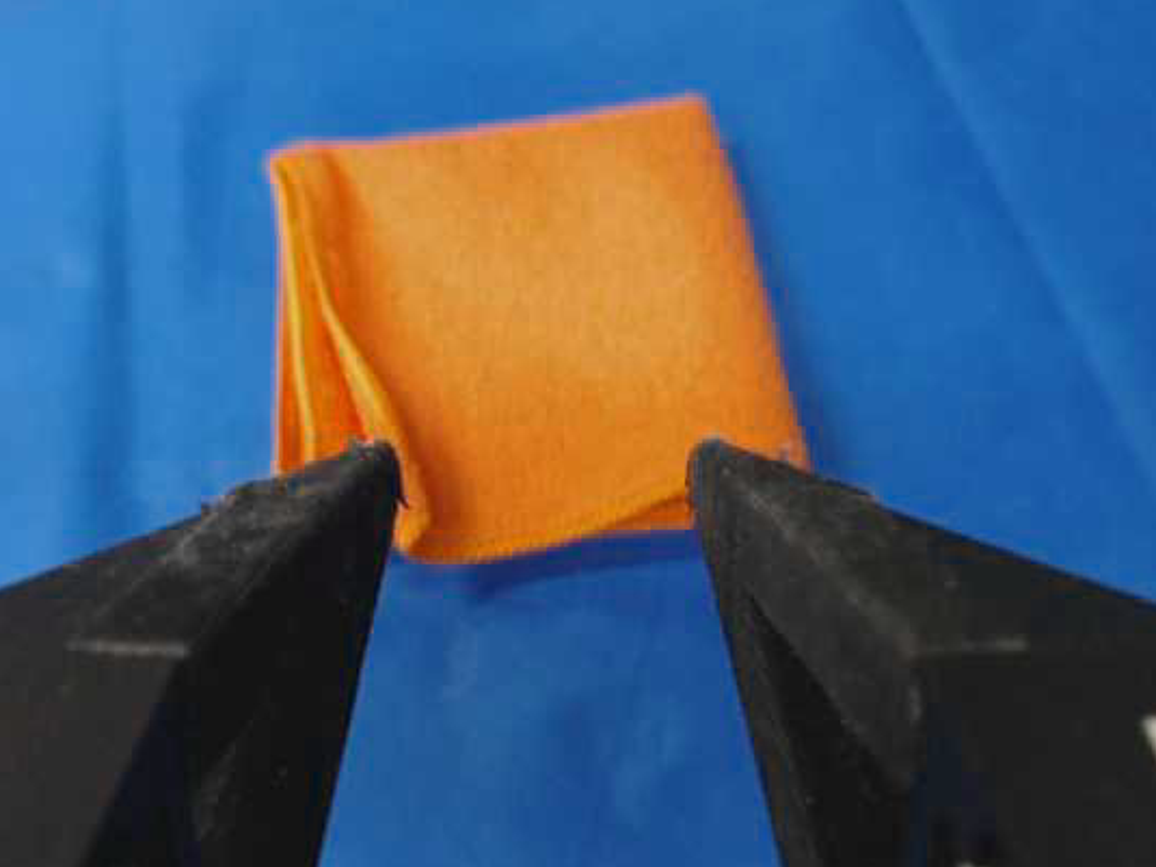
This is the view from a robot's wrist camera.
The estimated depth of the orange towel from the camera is 40.3 centimetres.
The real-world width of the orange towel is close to 14.1 centimetres.
